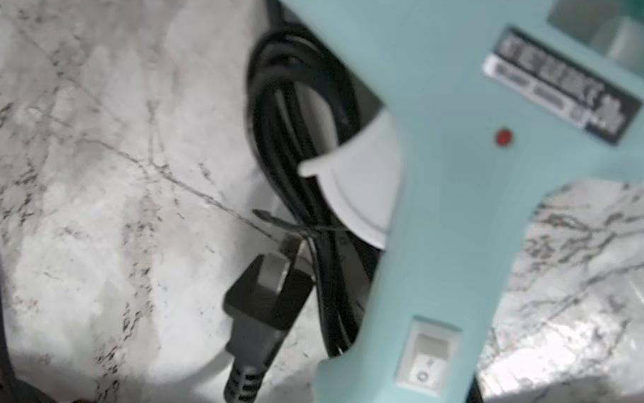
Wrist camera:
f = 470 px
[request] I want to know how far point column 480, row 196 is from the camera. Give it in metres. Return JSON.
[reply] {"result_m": 0.093}
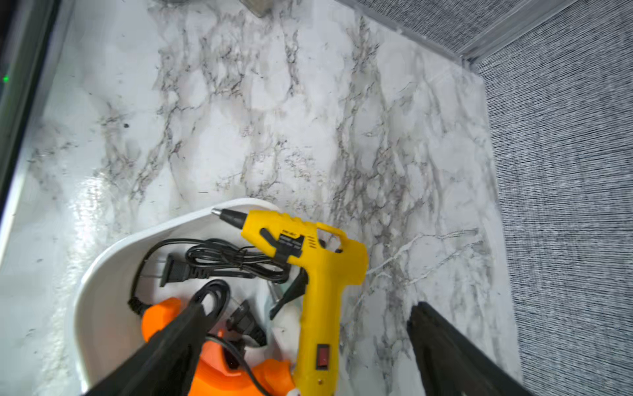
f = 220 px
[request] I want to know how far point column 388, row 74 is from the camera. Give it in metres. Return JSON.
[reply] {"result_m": 0.402}
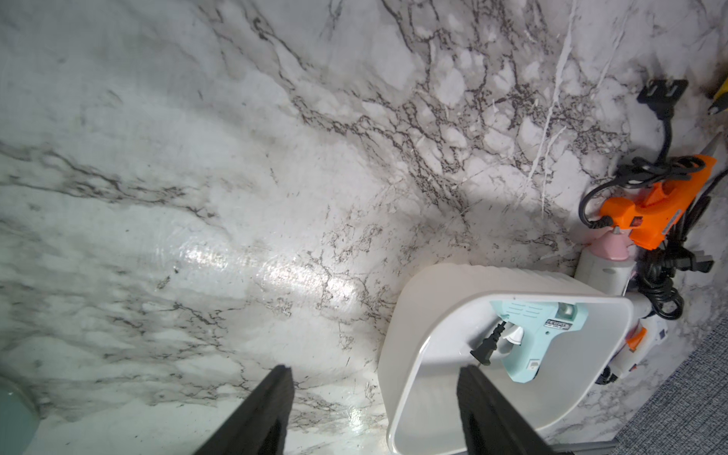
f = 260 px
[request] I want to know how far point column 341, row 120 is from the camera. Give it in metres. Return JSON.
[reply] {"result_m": 0.161}
